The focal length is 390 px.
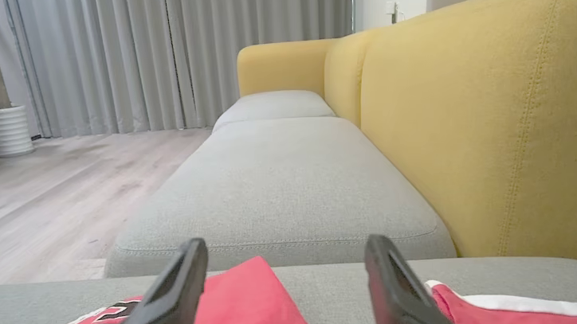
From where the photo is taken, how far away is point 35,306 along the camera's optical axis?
1.208 feet

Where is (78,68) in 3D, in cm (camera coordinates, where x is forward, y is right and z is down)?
(359.9, -187.9, -82.8)

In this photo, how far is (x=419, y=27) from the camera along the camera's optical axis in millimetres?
961

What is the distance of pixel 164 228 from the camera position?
0.612m

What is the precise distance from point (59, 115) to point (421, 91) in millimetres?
3727

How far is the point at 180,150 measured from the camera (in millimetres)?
2810

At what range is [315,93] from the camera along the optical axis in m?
2.554

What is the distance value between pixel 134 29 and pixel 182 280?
12.688 ft

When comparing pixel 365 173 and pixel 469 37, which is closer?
pixel 469 37

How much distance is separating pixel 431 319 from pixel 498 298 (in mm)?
262

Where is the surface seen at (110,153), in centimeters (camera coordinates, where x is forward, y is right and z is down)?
(286.0, -129.6, -6.2)

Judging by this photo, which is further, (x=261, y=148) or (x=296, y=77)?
(x=296, y=77)

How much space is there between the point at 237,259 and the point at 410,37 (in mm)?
713

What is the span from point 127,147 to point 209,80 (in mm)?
1003

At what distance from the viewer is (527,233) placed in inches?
20.87

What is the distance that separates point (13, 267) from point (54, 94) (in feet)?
9.394

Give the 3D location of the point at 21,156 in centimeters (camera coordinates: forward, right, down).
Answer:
(299.7, -205.8, -4.6)

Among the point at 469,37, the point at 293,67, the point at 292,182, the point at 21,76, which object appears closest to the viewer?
the point at 469,37

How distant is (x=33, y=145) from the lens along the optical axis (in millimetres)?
3370

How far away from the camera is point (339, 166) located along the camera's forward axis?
2.731 ft

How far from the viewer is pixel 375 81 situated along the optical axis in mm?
1323

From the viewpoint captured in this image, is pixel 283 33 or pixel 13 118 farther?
pixel 283 33

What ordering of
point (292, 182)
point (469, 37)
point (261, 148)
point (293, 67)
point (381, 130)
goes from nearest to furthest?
point (469, 37)
point (292, 182)
point (261, 148)
point (381, 130)
point (293, 67)
